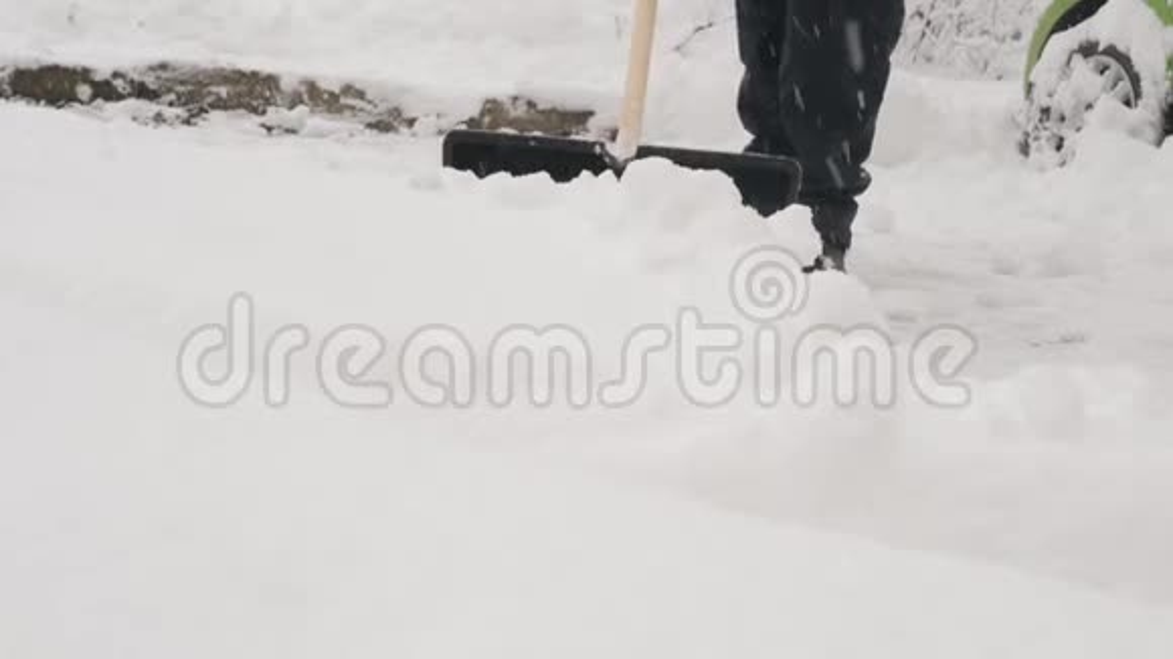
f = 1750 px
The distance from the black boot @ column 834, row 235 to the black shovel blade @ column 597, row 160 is 0.5 m.
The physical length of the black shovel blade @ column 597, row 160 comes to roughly 0.7 m.
